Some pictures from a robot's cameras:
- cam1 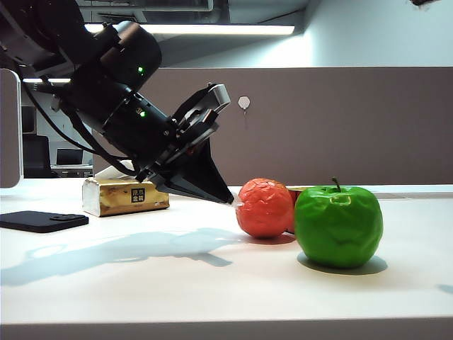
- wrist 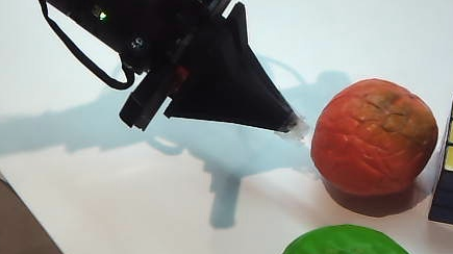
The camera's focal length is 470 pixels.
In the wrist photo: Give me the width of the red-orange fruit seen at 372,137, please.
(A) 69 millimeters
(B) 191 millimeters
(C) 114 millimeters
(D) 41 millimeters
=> A
